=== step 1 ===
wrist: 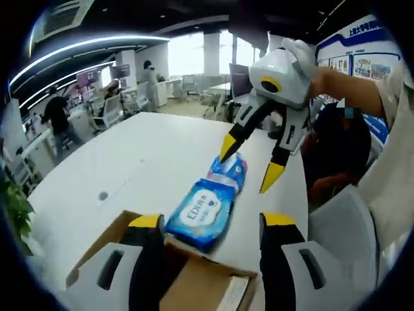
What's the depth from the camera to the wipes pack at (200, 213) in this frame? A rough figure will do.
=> 28cm
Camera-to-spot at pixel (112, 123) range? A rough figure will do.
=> 198cm
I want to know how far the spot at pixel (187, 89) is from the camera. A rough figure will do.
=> 428cm
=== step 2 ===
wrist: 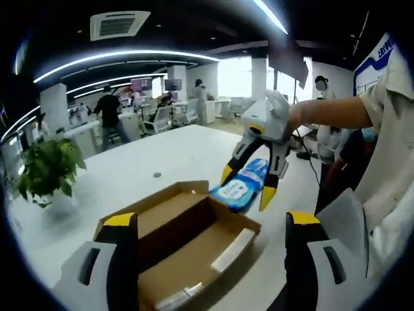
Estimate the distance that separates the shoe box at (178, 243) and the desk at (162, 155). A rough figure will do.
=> 53cm
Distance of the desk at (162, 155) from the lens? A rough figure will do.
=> 73cm
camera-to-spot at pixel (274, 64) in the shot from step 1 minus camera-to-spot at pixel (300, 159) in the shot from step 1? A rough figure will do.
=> -39cm
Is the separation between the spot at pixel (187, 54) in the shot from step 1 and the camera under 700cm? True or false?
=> True
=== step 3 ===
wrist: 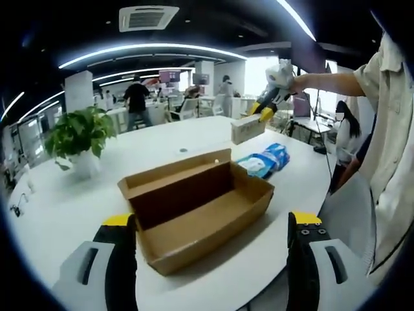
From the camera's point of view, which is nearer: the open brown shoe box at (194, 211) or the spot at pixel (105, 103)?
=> The open brown shoe box at (194, 211)
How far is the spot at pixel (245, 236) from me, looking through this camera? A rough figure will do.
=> 26cm
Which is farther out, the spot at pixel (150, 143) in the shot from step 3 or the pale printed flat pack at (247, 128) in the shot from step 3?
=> The spot at pixel (150, 143) in the shot from step 3
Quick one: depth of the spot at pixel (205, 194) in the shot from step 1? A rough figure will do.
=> 33cm
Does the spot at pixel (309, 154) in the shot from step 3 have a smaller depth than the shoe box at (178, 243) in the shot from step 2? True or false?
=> False
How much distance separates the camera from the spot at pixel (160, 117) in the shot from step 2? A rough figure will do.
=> 256cm
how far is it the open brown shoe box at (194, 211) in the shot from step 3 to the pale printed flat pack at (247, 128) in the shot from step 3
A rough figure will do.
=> 26cm
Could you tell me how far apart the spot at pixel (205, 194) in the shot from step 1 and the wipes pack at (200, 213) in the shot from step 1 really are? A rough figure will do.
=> 6cm
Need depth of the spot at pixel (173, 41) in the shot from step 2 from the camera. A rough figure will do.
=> 315cm
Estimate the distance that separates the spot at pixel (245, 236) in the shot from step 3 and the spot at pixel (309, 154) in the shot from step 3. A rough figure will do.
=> 62cm
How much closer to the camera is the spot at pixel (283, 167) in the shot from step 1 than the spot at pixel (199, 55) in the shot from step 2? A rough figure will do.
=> 407cm
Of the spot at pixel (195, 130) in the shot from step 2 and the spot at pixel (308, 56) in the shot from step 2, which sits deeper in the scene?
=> The spot at pixel (308, 56) in the shot from step 2
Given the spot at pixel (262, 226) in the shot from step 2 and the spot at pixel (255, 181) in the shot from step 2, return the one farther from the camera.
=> The spot at pixel (255, 181) in the shot from step 2
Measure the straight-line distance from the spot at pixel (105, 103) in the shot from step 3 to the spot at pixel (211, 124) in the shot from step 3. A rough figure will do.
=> 499cm
